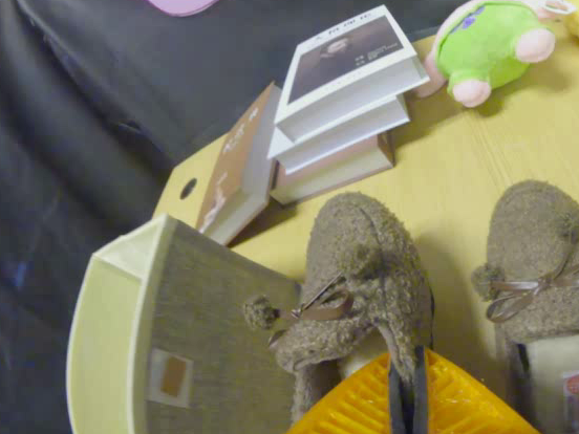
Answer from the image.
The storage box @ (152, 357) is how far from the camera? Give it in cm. approx. 19.2 cm
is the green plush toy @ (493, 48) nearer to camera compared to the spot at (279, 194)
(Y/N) Y
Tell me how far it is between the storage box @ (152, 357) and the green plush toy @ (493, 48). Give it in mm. approx. 418 mm
